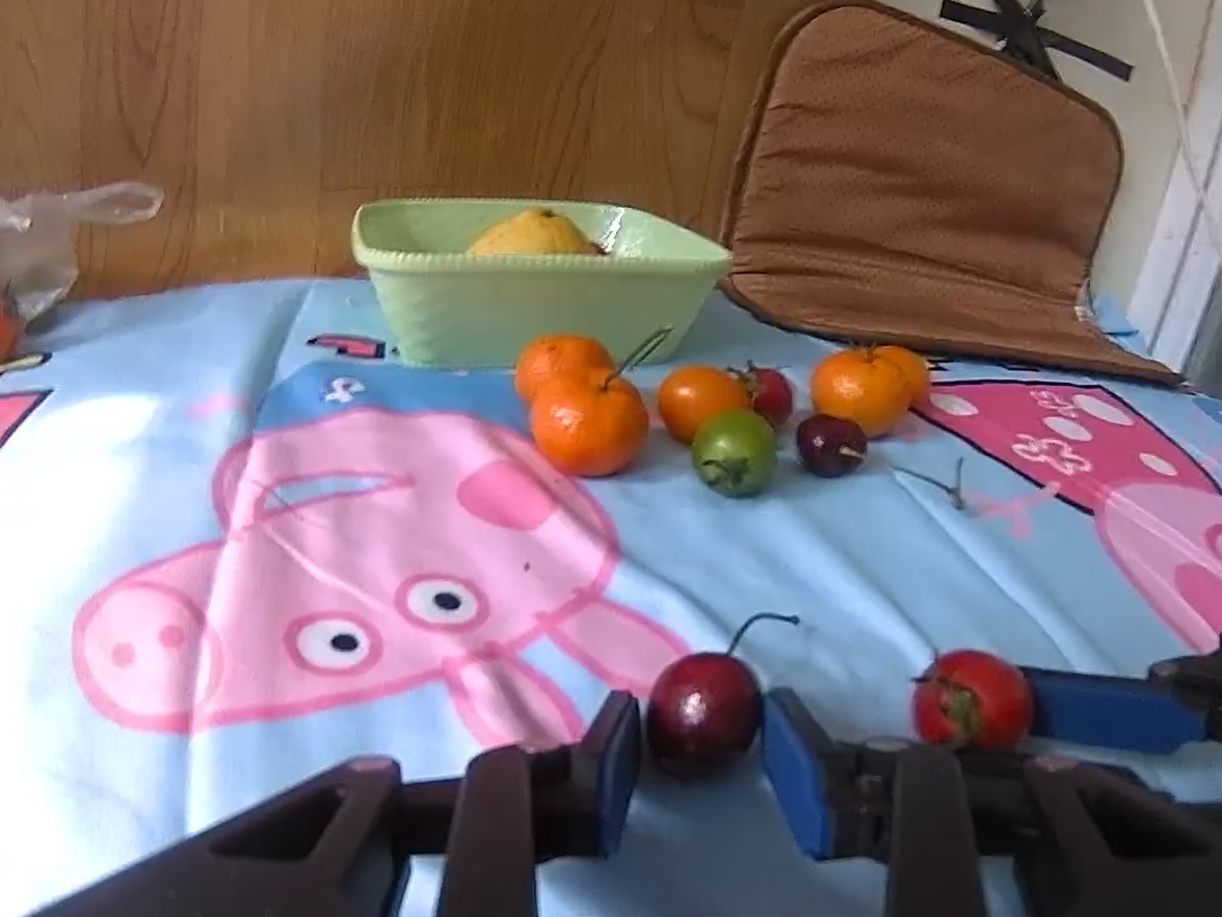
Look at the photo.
### In image pixels, stepping by dx = x of the green tomato at (736, 451) minus x of the yellow citrus fruit at (531, 235) moves you which way, left or right?
right

### To remove the part of the brown cushion at (921, 191) from the shot by discarding one half, right or left, which half goes?
right

